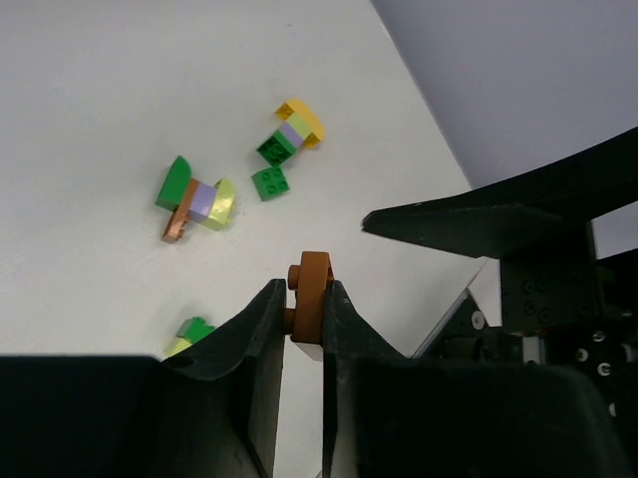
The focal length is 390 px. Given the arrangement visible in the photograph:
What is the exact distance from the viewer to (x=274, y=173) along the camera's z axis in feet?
1.452

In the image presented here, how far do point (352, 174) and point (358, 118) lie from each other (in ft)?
0.294

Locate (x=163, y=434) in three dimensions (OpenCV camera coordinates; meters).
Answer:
(-0.016, 0.020, 0.041)

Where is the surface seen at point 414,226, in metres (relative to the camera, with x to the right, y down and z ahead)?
(0.043, -0.008, 0.169)

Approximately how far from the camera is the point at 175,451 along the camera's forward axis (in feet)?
0.148

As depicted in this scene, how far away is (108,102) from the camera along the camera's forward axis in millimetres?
379

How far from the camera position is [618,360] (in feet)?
0.490

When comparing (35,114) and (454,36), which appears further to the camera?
(454,36)

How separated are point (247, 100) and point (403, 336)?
0.366m

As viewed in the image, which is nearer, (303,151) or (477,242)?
(477,242)

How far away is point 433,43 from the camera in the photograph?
62.7 cm

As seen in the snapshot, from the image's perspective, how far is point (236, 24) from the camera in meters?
0.471

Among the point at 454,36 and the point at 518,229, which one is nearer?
the point at 518,229

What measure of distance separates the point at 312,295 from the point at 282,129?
1.155 feet

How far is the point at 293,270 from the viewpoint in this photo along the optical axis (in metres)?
0.133

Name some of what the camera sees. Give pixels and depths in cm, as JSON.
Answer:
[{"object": "single green brick", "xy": [270, 183], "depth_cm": 44.1}]

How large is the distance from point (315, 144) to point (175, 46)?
0.195 m

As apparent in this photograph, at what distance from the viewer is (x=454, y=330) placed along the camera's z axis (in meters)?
0.572
